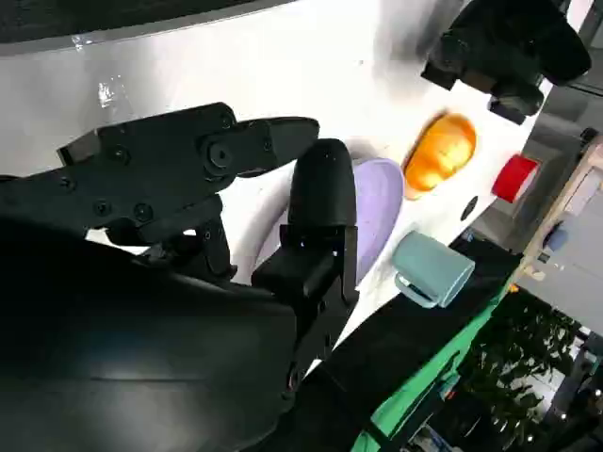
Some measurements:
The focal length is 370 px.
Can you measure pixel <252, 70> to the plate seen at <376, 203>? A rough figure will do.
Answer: 0.22 metres.
